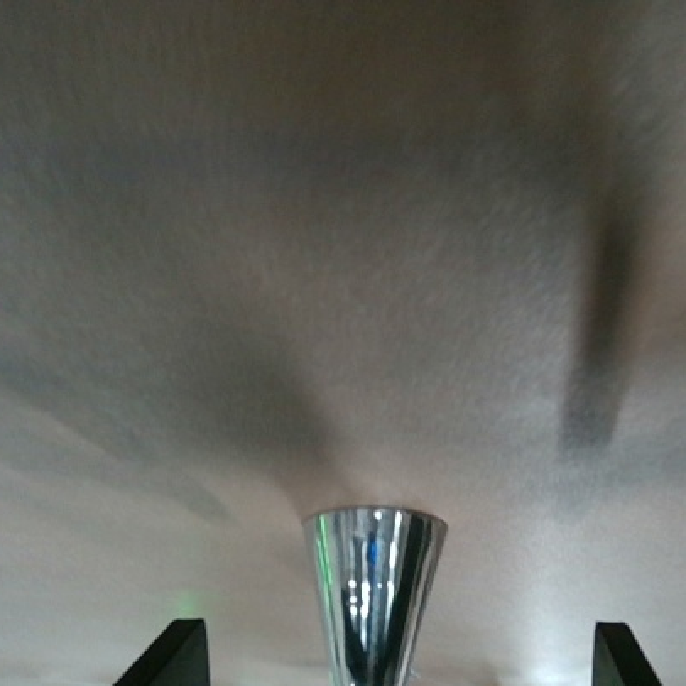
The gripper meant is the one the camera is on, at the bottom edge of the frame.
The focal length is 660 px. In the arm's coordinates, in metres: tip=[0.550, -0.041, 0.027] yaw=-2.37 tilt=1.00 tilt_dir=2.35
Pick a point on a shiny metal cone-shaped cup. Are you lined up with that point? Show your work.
Shiny metal cone-shaped cup: pixel (377, 553)
Spot straight below the gripper: (400, 613)
Error right in the picture ≈ -0.006 m
Error up in the picture ≈ 0.006 m
Picture right, in the arm's axes = (cos(yaw), sin(yaw)) = (cos(-2.37), sin(-2.37)) = (-0.717, -0.697)
Picture up, in the arm's axes = (-sin(yaw), cos(yaw)) = (0.697, -0.717)
Move = error right × picture right + error up × picture up = -0.006 × (-0.717, -0.697) + 0.006 × (0.697, -0.717) = (0.008, 0.000) m
Target = tip + move = (0.550, -0.041) + (0.008, 0.000) = (0.558, -0.041) m
Distance to move = √(0.008² + 0.000²) = 0.008 m
Lined up (within 0.02 m)? 0.008 < 0.02, so yes
